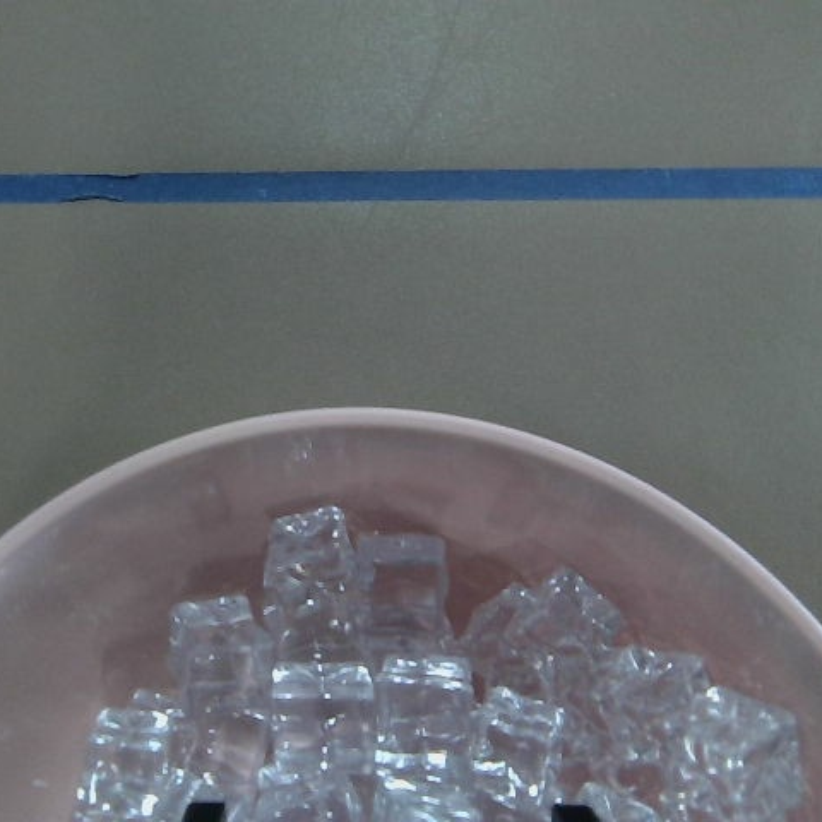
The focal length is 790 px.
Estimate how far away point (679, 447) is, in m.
0.241
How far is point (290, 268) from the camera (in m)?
0.254
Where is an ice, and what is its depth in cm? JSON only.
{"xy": [324, 702], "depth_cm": 18.8}
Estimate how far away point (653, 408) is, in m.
0.243
